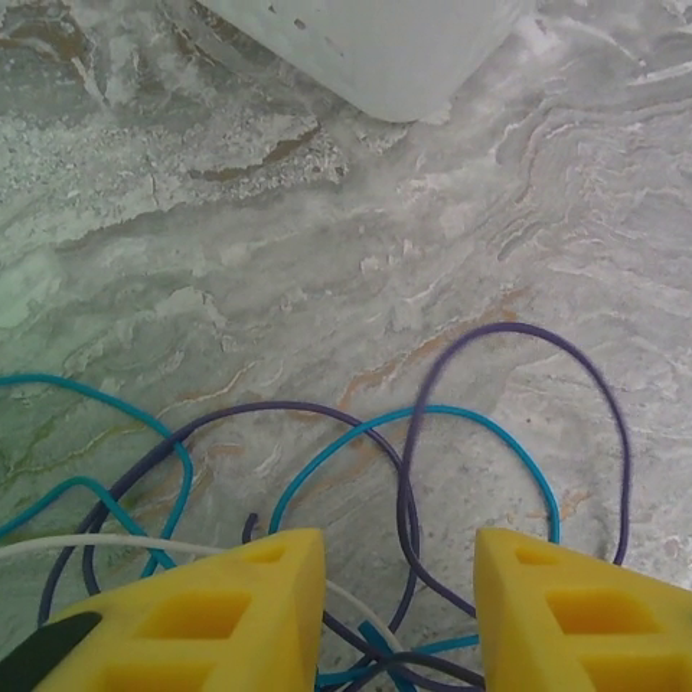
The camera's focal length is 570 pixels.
1. Gripper needs to face the white basket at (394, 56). What's the shift across and up/down (mm)? Just the number. Use signs: + is right and up.
[-1, 76]
2. if the hand moves 33 millimeters straight ahead, does it still fall short of the white basket
Yes or no?
yes
